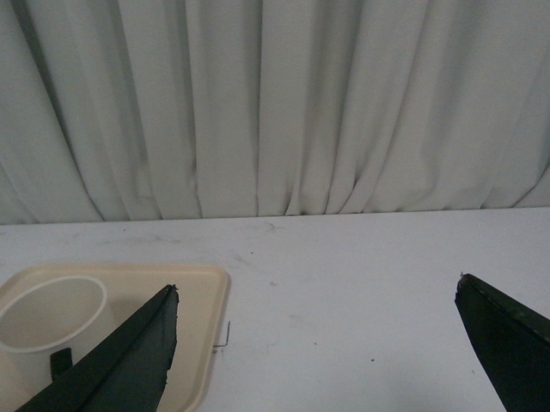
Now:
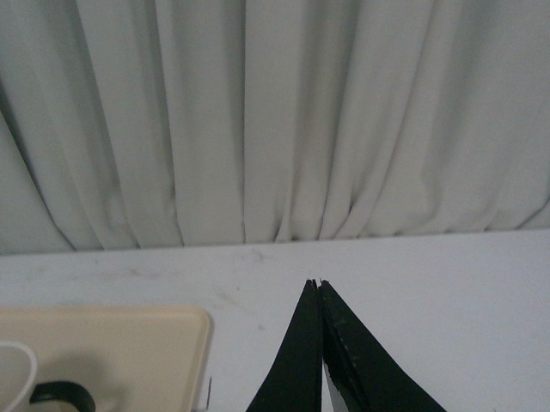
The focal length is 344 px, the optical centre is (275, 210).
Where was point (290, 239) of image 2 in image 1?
[300, 212]
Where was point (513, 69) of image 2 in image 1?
[503, 54]
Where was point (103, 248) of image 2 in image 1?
[129, 218]
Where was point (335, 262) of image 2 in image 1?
[340, 232]
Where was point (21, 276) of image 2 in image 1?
[59, 241]
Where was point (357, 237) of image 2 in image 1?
[361, 212]
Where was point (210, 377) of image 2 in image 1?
[228, 321]
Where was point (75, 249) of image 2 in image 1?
[104, 219]
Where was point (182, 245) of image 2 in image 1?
[201, 216]
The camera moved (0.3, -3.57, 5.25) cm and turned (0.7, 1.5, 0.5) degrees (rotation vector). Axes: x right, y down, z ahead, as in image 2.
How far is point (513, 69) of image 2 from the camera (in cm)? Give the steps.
Same point in image 1: (503, 54)
Lens distortion: small
With the camera's turn undone = (503, 54) rotated by (-0.7, -1.5, -0.5) degrees = (488, 60)
Shift in x = 488 − 513 = -25 px
Pixels from centre = 488 − 275 = 213 px
Depth = (focal length × move right − pixels from centre × move ahead) / shift = (344 × 0.3 − 213 × 5.25) / (-25) = (103.2 − 1118.25) / (-25) = -1015.05 / (-25) = 40.6 cm
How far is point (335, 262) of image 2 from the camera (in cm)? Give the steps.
Same point in image 1: (340, 232)
Lens distortion: small
With the camera's turn undone = (340, 232) rotated by (-0.7, -1.5, -0.5) degrees = (331, 236)
Shift in y = 236 − 262 = -26 px
Pixels from centre = 236 − 210 = 26 px
Depth = (focal length × move down − pixels from centre × move ahead) / shift = (344 × (-3.57) − 26 × 5.25) / (-26) = (-1228.08 − 136.5) / (-26) = -1364.58 / (-26) = 52.5 cm
